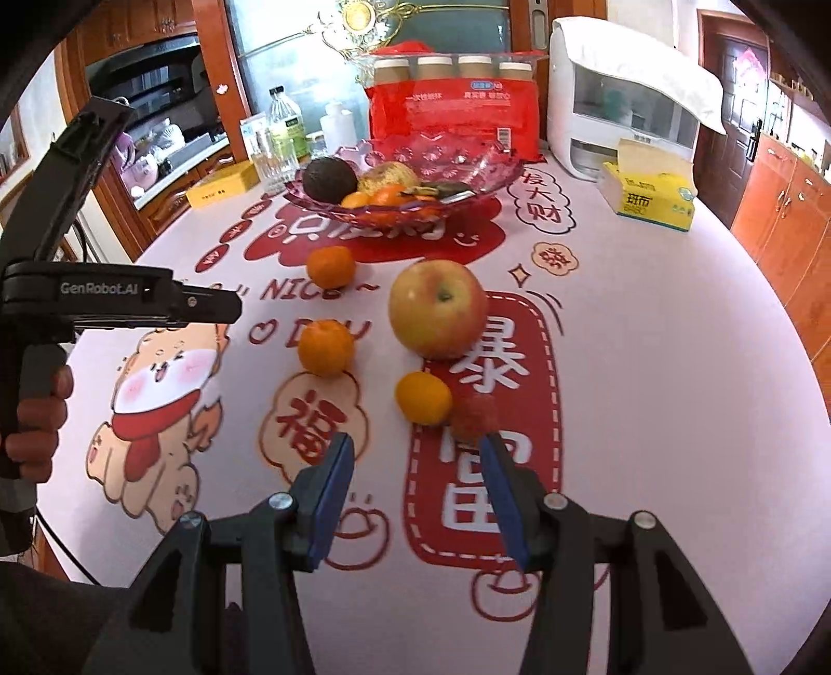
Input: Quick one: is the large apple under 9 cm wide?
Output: Yes.
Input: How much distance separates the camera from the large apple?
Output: 19.2 cm.
